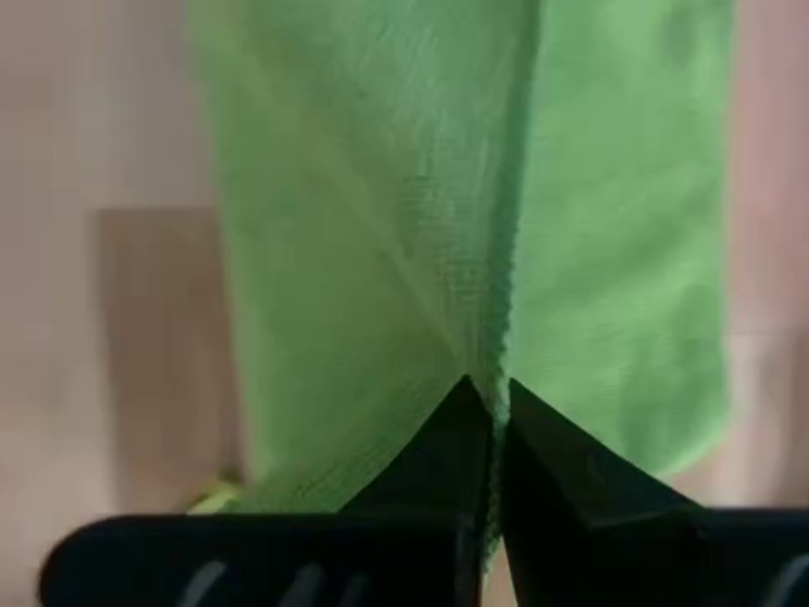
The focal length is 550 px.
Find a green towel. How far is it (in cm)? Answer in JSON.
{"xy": [543, 220], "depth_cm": 19.2}
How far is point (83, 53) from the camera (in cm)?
16.8
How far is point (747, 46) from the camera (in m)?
0.195
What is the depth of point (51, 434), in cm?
17.7
